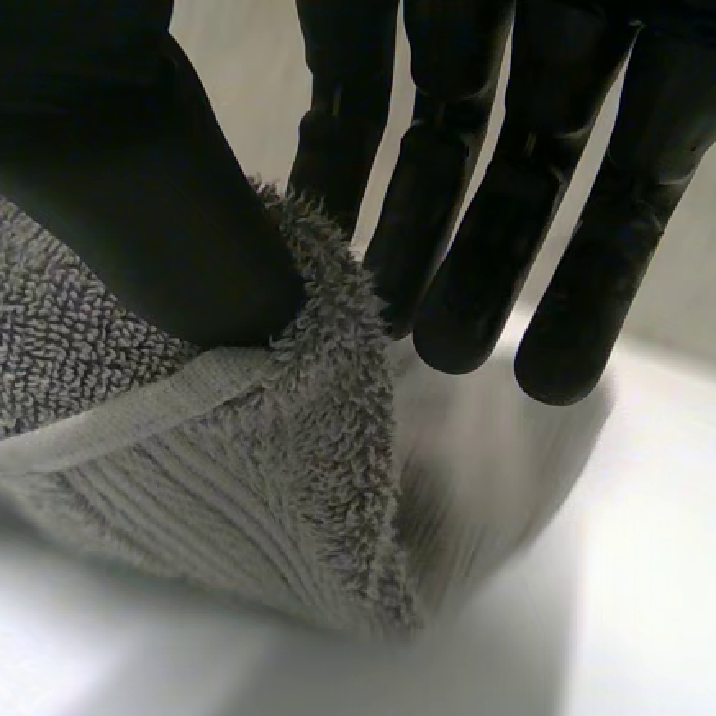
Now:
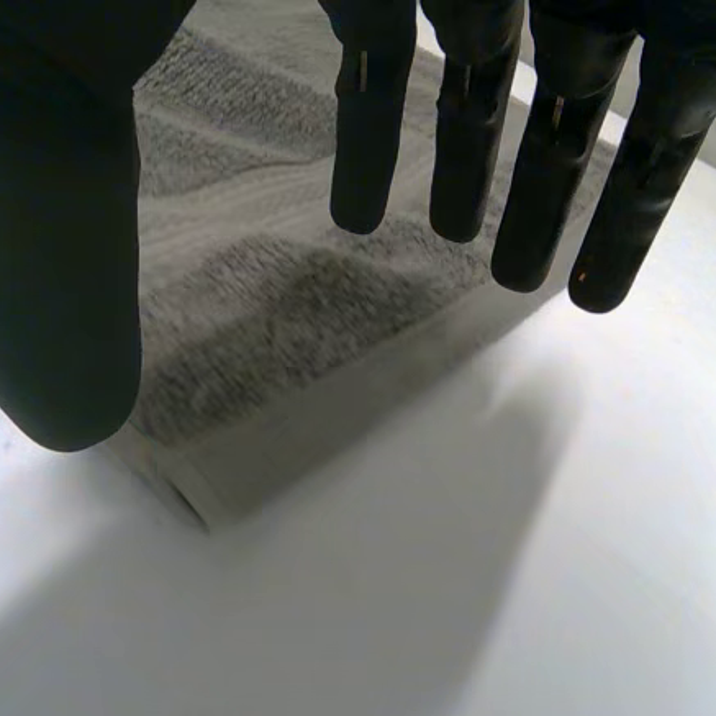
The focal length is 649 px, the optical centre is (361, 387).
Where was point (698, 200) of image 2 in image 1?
out of view
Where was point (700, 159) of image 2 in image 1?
[694, 371]
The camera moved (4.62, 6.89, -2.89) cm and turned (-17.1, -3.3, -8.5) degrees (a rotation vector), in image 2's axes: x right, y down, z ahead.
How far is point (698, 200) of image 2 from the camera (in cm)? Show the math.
Match in image 1: out of view, so can't triangulate
Depth by eye ≈ 51.0 cm
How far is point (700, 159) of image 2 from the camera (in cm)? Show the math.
Match in image 1: (694, 371)
Lens distortion: small
With the camera's turn undone = (694, 371) rotated by (17.1, 3.3, 8.5) degrees = (772, 224)
Parallax in x = 772 - 700 = 72 px
Pixels from centre = 772 - 361 = 411 px
Depth = (focal length × move right - pixels from centre × move ahead) / parallax = (649 × 4.62 - 411 × (-2.89)) / 72 = (2998.38 - (-1187.79)) / 72 = 4186.17 / 72 = 58.1 cm
